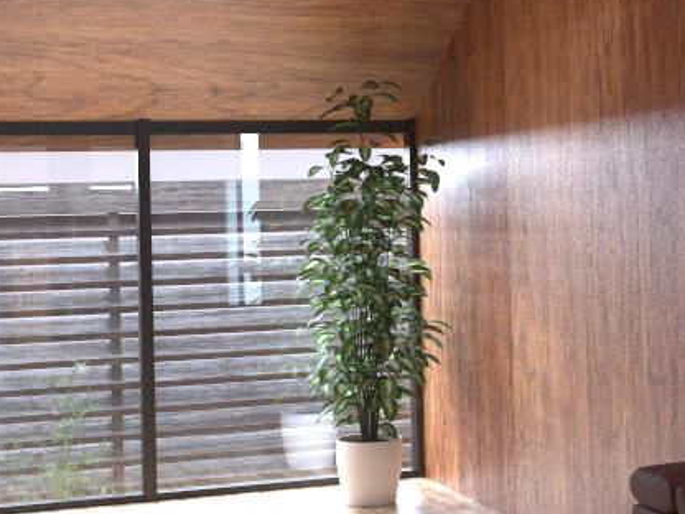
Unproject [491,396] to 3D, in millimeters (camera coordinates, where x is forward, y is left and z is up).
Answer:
(5614, -574, -533)

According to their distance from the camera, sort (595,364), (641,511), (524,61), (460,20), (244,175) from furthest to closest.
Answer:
(244,175) > (460,20) > (524,61) > (595,364) > (641,511)

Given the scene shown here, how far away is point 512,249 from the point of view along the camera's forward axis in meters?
5.36

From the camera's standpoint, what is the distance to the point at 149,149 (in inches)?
238

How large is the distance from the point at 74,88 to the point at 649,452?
271 cm

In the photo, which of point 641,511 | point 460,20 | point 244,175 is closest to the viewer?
point 641,511

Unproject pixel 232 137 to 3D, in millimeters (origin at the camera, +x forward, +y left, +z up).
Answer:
(6169, 459, 504)

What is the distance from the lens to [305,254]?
6.27 m

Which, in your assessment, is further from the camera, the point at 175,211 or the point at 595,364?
the point at 175,211

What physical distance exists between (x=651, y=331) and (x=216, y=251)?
2.33 meters

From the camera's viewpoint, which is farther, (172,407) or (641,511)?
(172,407)

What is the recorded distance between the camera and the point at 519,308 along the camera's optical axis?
5.32 metres

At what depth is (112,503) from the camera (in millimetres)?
6041

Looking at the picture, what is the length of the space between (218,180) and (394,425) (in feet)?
4.31

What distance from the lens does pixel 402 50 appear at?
5904 mm

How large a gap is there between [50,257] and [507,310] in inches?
74.0

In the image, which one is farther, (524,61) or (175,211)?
(175,211)

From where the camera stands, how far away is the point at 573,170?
483 cm

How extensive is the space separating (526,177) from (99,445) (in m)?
2.11

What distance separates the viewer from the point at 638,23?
4357mm

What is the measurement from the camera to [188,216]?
6.12m

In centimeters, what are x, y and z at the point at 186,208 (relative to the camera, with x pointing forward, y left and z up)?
(612, 64, 20)

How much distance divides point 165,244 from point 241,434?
0.86 metres
